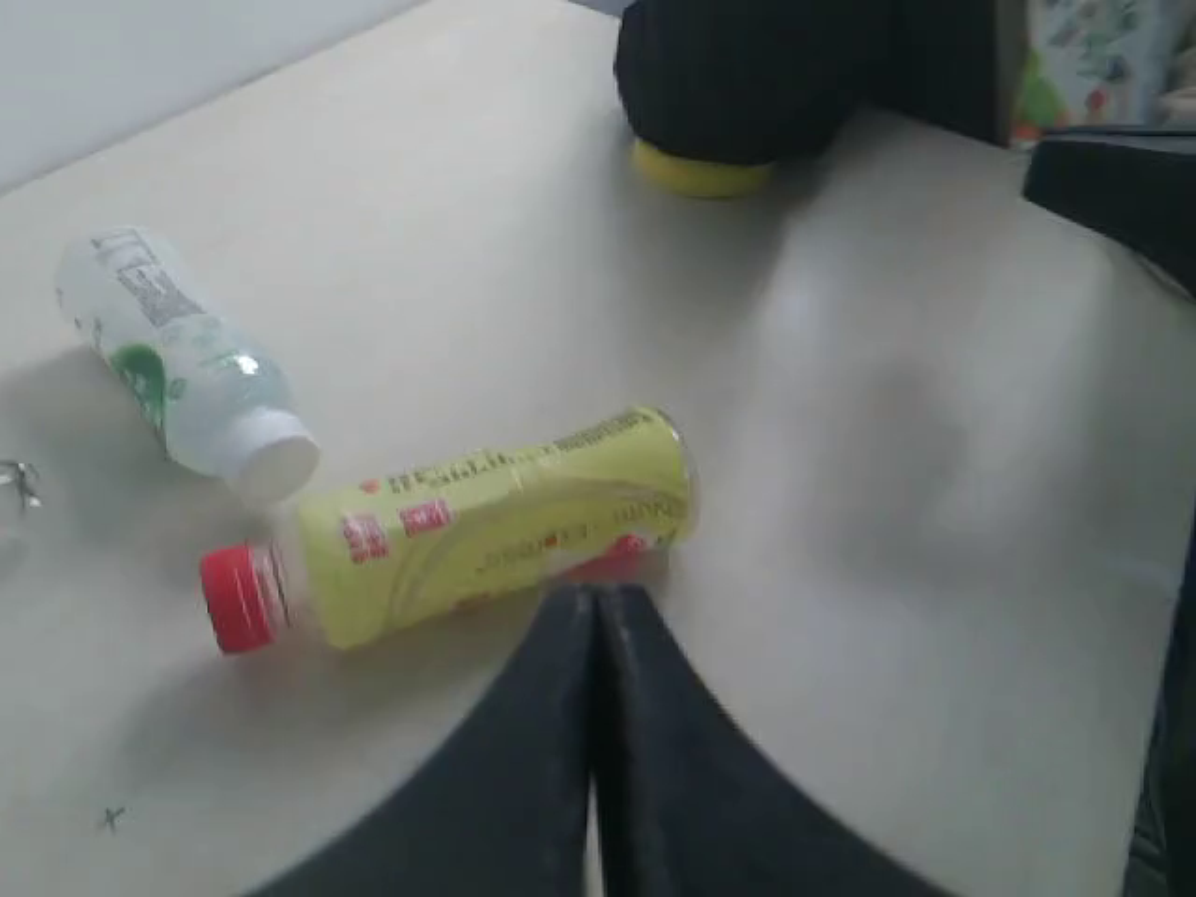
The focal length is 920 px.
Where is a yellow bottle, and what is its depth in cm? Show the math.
Pixel: (486, 526)
Opposite edges: (209, 610), (690, 464)
Span in pixels = √((690 - 209)² + (610 - 464)²) = 503 px
Real span ≈ 19.6 cm
Depth = focal length × real span / span in pixels = 920 × 19.6 / 503 = 35.8 cm
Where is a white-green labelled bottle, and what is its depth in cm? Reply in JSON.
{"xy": [178, 363], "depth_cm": 41.0}
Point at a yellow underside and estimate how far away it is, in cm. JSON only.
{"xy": [703, 176], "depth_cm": 62.6}
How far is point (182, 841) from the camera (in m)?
0.323
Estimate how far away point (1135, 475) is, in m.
0.477
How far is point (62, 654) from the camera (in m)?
0.371
